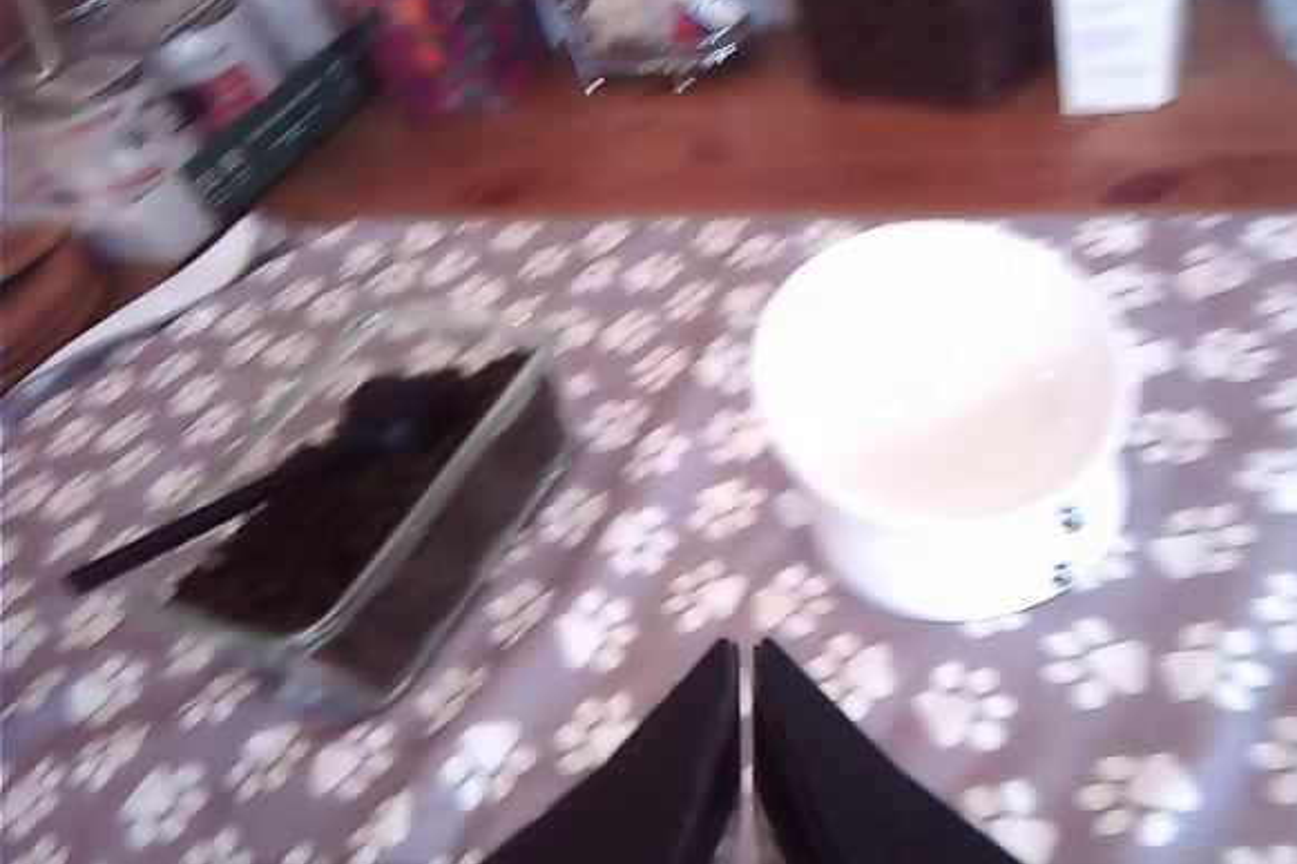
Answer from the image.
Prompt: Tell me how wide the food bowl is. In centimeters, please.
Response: 12 centimeters

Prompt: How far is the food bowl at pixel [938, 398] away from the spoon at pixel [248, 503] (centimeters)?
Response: 29 centimeters

